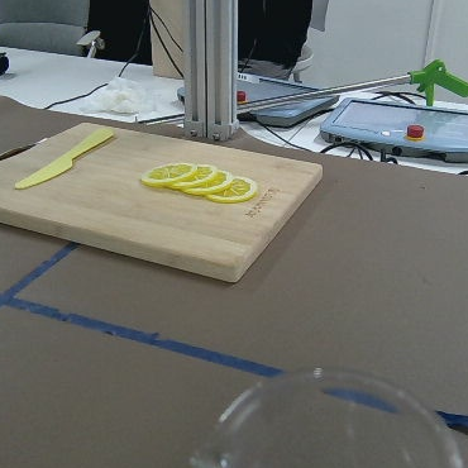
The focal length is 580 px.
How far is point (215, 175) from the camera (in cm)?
60.2
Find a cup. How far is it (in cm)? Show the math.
Position in the image: (321, 440)
Edge pixels: (206, 440), (453, 440)
Span in pixels = 453 − 206 = 247 px
True span ≈ 14.4 cm
Depth = focal length × true span / span in pixels = 580 × 14.4 / 247 = 33.8 cm
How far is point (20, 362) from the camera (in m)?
0.39
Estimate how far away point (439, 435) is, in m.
0.35
